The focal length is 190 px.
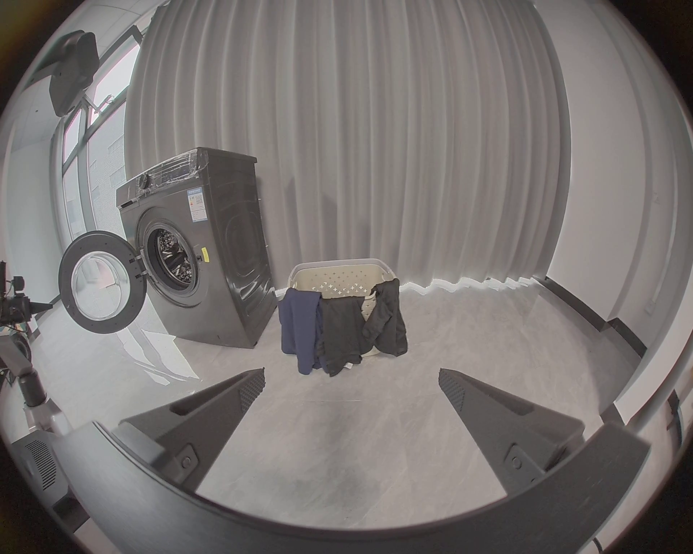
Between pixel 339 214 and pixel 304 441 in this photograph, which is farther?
pixel 339 214

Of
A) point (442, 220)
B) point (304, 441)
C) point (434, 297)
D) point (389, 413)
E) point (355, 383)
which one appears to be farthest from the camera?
point (434, 297)

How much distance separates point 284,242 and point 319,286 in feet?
1.64

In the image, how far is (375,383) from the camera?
65.3cm

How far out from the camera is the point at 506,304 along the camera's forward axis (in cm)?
102.7

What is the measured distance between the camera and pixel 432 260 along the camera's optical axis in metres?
1.14

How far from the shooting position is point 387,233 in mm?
1106

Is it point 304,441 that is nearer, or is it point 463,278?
point 304,441

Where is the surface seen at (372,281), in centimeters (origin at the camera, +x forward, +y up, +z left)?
(86.1, -2.0, -11.7)

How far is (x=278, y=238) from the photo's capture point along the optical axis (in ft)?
3.71

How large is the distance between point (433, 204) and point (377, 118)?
1.862ft

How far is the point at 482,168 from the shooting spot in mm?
882

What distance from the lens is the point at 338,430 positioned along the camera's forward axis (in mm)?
495

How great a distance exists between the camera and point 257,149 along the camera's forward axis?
0.85m

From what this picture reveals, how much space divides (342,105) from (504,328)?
1.48 m

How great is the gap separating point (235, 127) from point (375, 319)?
1243 mm

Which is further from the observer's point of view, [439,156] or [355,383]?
[439,156]

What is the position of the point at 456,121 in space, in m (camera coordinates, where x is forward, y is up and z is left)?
(0.794, 0.897, -0.631)

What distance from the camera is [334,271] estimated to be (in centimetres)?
82.8

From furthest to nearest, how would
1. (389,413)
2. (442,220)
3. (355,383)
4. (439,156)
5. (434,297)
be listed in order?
(434,297) > (442,220) > (439,156) > (355,383) > (389,413)

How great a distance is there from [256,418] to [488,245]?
1592 mm

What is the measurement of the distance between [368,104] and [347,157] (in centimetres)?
31.2

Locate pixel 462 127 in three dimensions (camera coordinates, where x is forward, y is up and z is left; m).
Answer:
(0.810, 0.874, -0.677)
